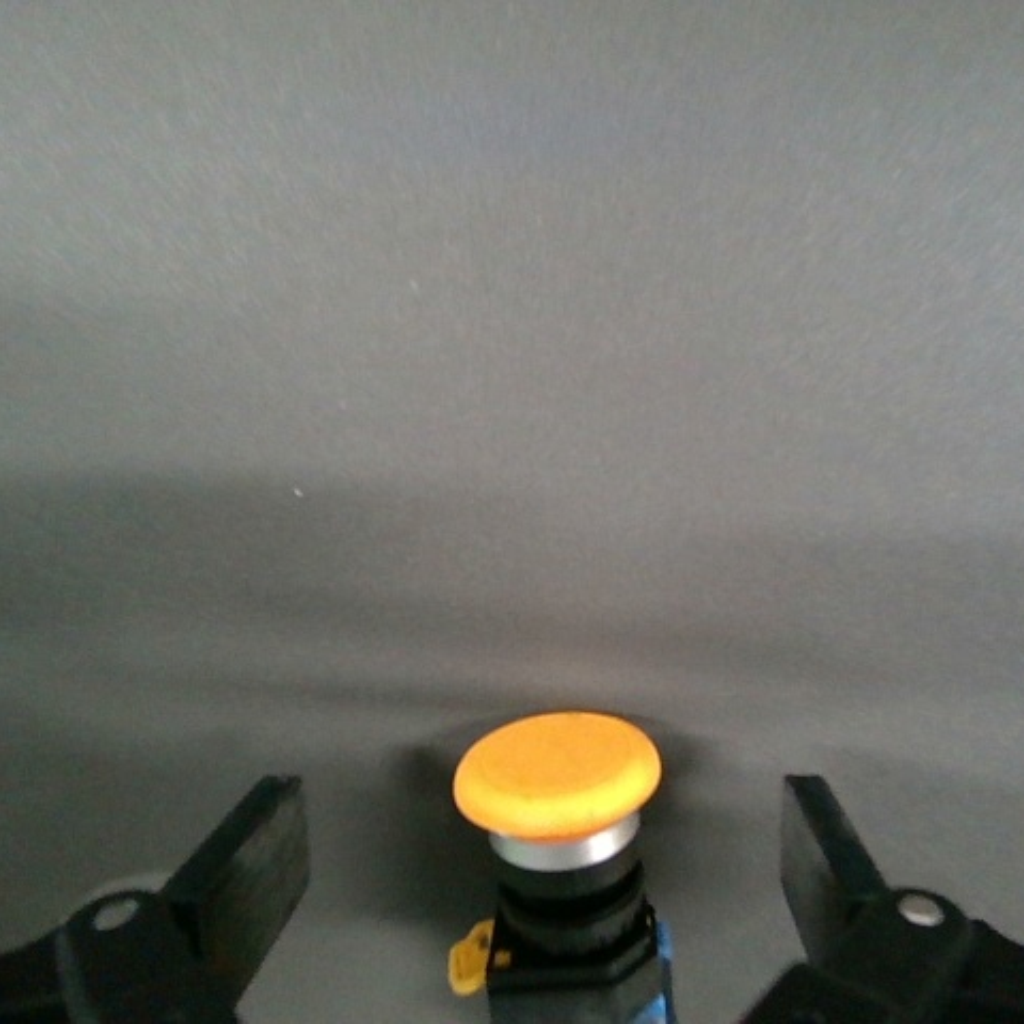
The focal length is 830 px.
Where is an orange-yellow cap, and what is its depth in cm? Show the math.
Location: (555, 775)
Edges: (455, 777), (660, 777)
Apparent size = 660 - 455 = 205 px
Physical size ≈ 3.8 cm
Depth = focal length · physical size / apparent size = 830 · 3.8 / 205 = 15.4 cm
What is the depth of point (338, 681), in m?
0.176
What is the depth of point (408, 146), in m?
0.160
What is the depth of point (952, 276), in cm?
16.1
